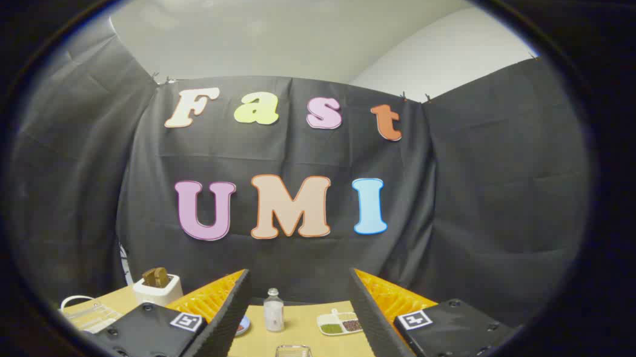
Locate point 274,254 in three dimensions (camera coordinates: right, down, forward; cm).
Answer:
(-18.5, 37.1, 77.4)

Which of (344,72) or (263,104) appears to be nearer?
(263,104)

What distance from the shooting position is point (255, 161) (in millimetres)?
872

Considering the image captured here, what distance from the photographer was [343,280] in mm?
791

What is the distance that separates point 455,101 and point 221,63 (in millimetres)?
2530

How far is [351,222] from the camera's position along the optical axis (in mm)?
880

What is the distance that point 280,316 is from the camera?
44.5cm

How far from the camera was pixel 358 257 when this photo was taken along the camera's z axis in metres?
0.836

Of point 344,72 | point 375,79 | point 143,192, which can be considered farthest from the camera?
point 344,72

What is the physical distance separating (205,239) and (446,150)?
4.454 ft

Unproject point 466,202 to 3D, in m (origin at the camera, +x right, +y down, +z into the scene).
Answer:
(0.750, 0.116, 0.789)

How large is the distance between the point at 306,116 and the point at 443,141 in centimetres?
81.6

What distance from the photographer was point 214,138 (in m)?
0.862

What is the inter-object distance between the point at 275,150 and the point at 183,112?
61.4 centimetres

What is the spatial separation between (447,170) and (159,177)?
4.963 feet

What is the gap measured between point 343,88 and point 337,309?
1.362 m

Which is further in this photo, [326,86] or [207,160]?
[326,86]

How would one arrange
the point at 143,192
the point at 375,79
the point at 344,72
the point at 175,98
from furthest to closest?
the point at 344,72
the point at 375,79
the point at 175,98
the point at 143,192

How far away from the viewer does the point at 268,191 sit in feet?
2.769

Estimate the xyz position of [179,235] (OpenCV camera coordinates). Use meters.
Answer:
(-0.623, 0.282, 0.702)

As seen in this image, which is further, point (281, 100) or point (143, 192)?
point (281, 100)

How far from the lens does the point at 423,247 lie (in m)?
0.898

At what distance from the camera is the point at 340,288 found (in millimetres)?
777
